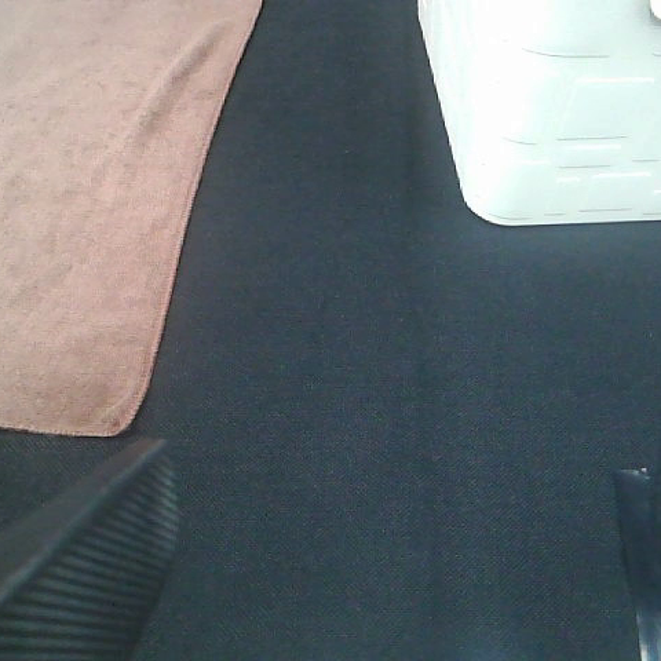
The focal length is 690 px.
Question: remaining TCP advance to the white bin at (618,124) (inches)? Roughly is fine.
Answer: About 12 in.

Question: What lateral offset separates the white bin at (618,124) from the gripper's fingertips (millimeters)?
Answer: 129 mm right.

